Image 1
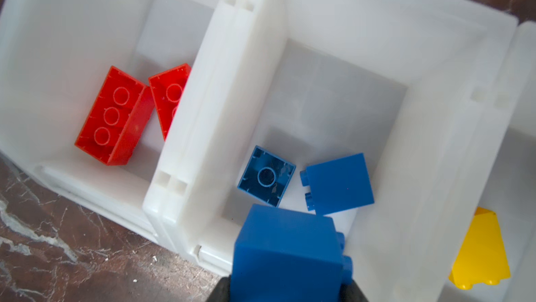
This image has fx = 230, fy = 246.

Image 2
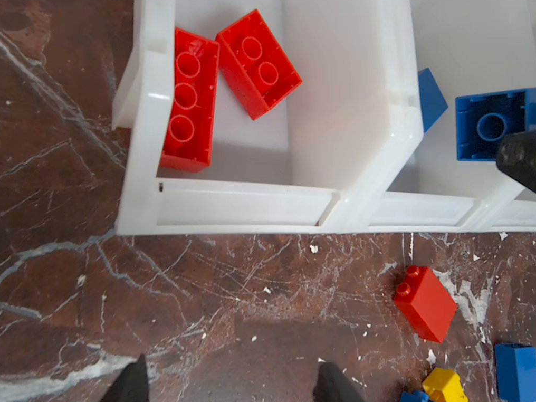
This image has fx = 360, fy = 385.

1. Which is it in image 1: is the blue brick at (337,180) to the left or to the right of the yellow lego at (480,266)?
left
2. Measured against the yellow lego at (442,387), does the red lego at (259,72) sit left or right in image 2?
left
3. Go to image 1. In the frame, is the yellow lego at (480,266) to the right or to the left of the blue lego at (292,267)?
right
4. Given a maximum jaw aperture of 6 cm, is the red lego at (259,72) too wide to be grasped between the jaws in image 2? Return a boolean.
false
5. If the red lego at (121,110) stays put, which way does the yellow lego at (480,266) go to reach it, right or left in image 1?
left
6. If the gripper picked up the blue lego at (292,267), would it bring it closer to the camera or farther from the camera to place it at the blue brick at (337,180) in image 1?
farther
